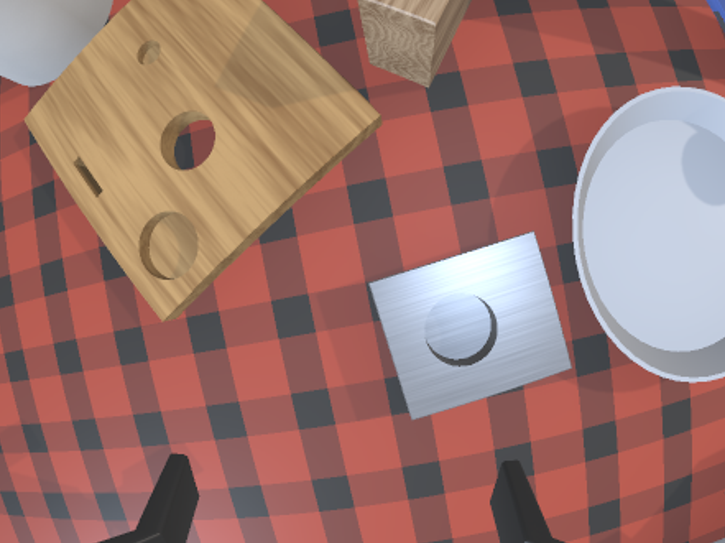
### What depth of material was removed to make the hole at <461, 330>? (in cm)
1.7 cm

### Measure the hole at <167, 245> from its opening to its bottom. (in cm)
1.0 cm

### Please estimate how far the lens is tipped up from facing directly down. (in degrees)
5°

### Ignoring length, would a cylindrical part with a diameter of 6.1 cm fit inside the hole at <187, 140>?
no

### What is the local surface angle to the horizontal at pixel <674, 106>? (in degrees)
63°

